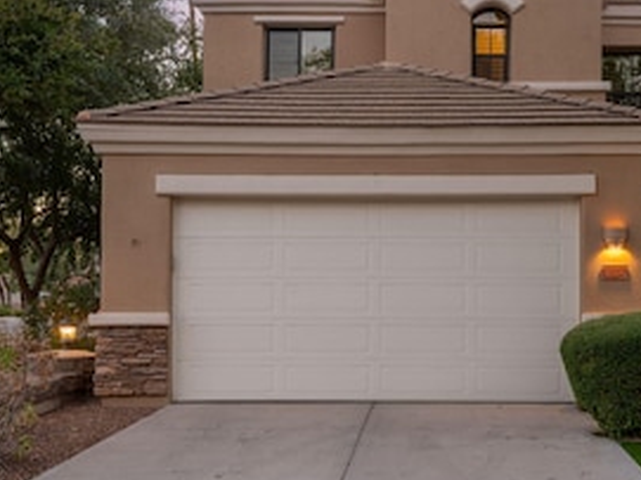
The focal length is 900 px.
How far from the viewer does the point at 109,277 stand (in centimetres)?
1203

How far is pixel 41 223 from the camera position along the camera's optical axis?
22133mm

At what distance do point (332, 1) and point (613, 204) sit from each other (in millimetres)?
9463

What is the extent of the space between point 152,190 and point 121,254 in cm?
92

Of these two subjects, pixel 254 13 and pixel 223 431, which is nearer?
pixel 223 431

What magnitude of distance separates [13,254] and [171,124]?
1317 centimetres

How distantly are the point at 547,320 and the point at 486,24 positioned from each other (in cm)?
805

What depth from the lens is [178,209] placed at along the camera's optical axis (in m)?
12.2

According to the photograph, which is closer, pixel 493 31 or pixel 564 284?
pixel 564 284

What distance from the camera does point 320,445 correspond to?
9.19 meters

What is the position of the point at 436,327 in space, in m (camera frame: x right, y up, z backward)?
(1.51, -1.14, -11.62)

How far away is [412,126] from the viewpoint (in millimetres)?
11755

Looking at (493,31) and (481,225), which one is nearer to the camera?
(481,225)

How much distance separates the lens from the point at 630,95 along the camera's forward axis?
18.4 m

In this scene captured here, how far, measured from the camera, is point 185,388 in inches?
473

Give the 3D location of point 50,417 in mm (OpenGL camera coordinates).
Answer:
(-3299, -2208, -11545)

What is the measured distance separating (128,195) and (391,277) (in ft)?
11.7

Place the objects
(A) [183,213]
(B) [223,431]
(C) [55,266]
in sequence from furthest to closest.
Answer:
(C) [55,266]
(A) [183,213]
(B) [223,431]

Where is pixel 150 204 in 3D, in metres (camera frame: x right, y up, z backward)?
(-2.18, 0.45, -12.13)

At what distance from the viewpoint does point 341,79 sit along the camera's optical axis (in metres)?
13.1

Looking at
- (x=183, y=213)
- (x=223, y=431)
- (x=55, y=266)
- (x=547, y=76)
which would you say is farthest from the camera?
(x=55, y=266)

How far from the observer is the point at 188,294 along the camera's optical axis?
12043 mm

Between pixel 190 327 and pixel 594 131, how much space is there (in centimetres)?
585
